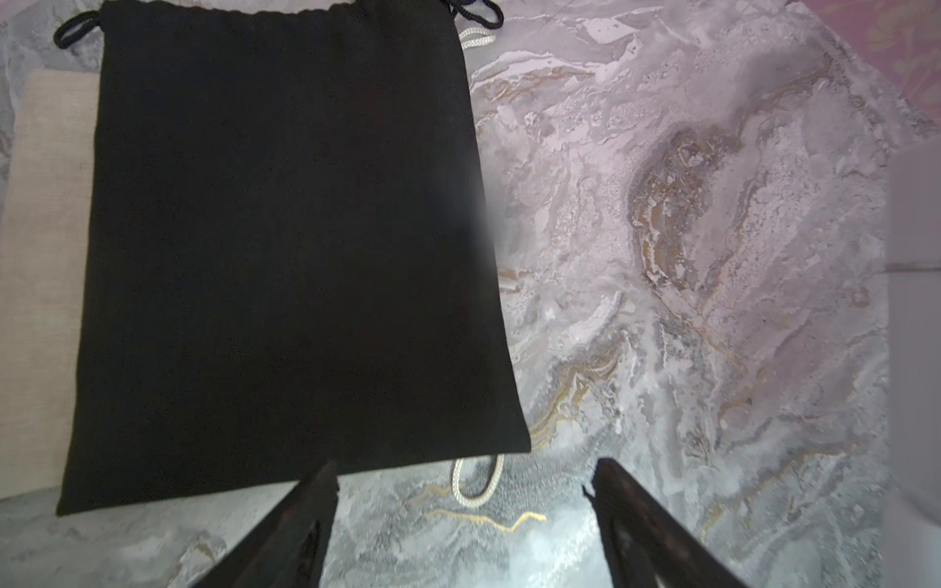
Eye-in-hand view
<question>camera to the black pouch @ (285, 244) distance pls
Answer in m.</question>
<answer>roughly 0.168 m</answer>
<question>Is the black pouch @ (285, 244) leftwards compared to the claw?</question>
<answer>yes</answer>
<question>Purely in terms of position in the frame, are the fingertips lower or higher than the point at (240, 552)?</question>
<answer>higher</answer>
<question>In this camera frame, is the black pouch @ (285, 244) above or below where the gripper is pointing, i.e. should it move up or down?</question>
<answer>up</answer>
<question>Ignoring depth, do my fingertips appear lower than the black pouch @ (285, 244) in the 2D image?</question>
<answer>yes</answer>
